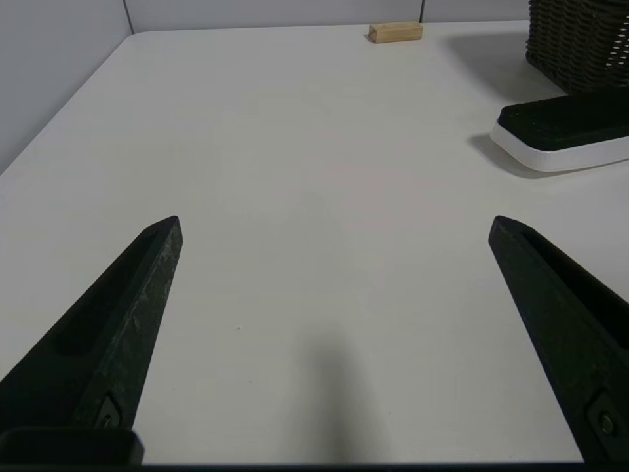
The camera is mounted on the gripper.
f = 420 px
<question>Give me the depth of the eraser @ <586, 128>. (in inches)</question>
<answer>I'd say 12 inches.</answer>
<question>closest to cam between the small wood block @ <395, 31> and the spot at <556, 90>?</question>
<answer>The spot at <556, 90>, by the look of it.</answer>
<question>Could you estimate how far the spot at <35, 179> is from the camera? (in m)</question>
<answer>Somewhere near 0.33 meters.</answer>
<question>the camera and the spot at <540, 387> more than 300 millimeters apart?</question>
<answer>No</answer>
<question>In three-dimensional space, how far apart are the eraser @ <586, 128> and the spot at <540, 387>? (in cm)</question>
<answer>Somewhere around 20 centimeters.</answer>
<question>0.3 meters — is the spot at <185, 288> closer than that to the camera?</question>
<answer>Yes</answer>
